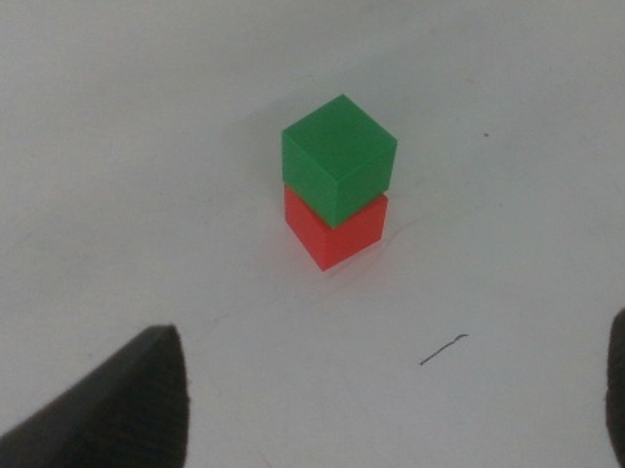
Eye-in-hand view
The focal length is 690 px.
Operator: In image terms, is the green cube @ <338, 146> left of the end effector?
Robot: Yes
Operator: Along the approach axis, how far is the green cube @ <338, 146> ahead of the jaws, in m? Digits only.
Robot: 0.296
